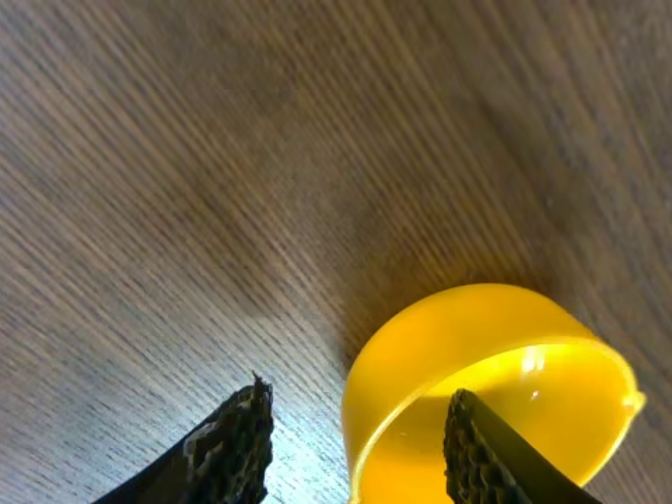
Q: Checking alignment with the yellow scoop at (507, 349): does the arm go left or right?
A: Right.
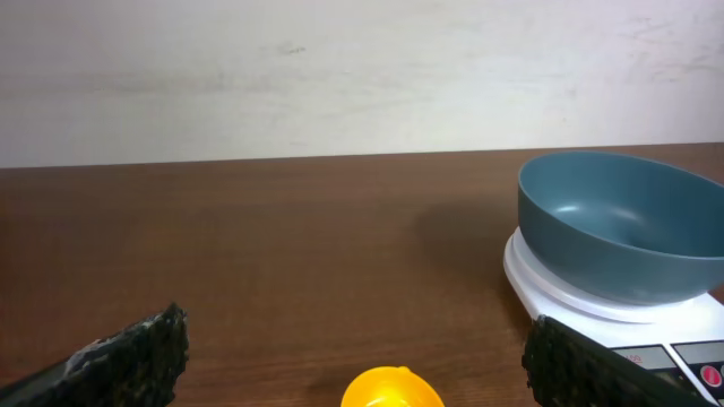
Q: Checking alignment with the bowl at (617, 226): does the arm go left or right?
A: Right.
